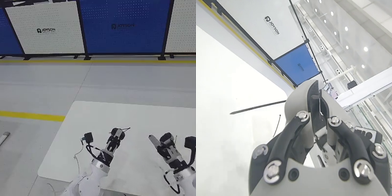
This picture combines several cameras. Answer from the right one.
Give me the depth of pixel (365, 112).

4.50 m

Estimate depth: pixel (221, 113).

0.32 m

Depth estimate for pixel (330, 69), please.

4.76 m

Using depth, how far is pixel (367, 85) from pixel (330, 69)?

2.01 m

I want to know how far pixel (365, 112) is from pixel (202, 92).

5.29 m

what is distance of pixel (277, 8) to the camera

1.49 m

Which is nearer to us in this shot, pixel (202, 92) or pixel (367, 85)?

pixel (202, 92)

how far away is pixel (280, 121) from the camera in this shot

0.54 m

